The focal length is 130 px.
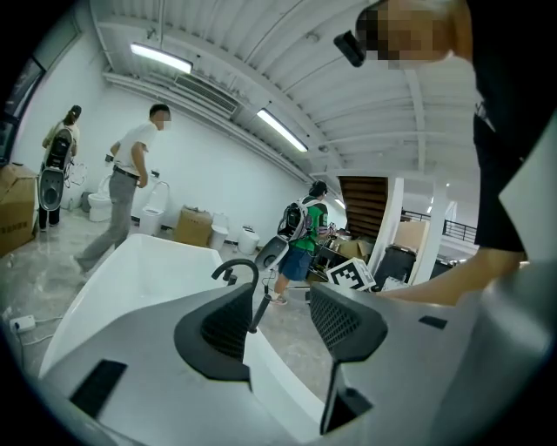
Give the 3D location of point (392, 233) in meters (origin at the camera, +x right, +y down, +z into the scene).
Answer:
(3.011, 0.330, 2.913)

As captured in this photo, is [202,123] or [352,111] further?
[202,123]

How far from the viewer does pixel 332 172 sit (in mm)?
3105

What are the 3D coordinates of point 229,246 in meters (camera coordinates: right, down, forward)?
(-1.305, 0.631, 3.109)

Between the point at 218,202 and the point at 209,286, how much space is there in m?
2.54

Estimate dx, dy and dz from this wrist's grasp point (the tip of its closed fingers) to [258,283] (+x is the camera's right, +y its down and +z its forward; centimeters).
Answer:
(-36.6, 94.0, 182.9)

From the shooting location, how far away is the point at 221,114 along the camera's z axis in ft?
6.68

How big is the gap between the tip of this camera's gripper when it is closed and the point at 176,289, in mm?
1188

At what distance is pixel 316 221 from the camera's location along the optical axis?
1359 mm

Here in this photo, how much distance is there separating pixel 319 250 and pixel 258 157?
109.37 inches

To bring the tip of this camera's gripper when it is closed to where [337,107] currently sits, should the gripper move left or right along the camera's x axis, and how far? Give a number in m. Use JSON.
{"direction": "right", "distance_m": 0.820}

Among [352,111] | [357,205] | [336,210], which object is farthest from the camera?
[336,210]

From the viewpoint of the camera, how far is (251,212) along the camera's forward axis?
11.463 ft

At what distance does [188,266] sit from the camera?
89.7cm

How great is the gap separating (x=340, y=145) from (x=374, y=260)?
7.725ft

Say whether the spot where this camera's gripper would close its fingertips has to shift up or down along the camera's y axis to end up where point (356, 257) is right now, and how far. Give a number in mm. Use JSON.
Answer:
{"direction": "down", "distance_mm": 599}

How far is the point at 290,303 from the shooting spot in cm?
167.7

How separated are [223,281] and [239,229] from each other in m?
2.75

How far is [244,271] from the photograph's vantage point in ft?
7.08

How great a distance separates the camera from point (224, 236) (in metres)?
2.63

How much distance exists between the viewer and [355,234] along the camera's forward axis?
399.6 cm

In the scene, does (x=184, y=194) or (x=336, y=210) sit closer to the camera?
(x=184, y=194)

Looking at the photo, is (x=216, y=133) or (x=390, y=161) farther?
(x=216, y=133)

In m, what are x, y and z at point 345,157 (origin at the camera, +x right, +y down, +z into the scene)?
(1.475, -1.461, 2.659)

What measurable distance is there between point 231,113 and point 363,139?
98.15 inches

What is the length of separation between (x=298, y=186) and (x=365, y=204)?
216.7cm

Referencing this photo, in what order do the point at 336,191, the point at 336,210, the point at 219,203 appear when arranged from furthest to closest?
1. the point at 336,210
2. the point at 336,191
3. the point at 219,203
